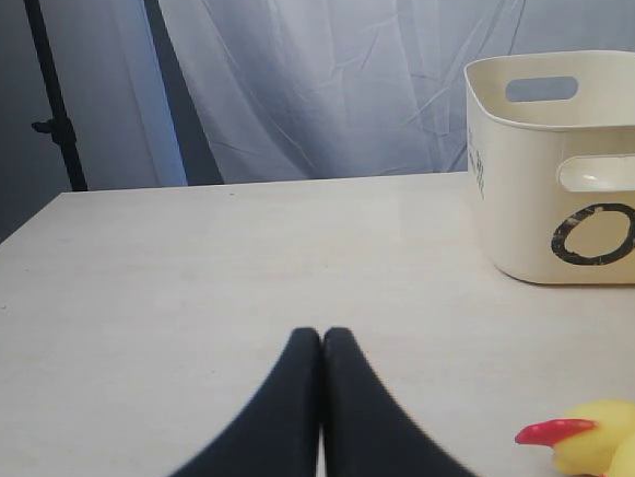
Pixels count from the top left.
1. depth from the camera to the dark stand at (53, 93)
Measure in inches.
30.7in
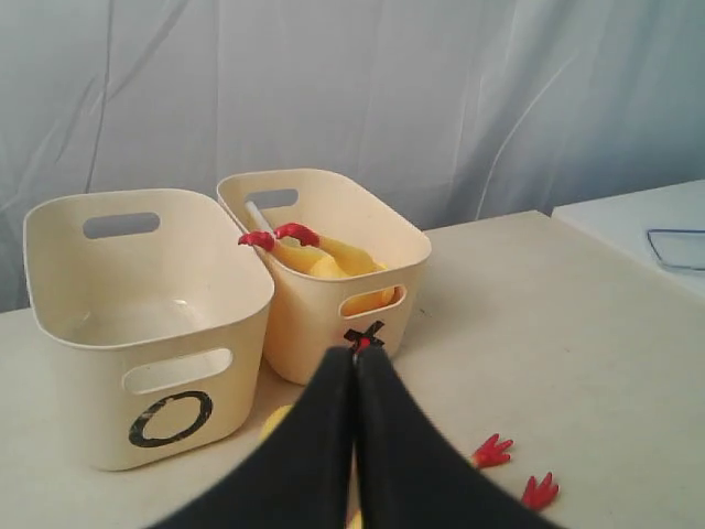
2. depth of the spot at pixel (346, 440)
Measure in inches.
3.5in
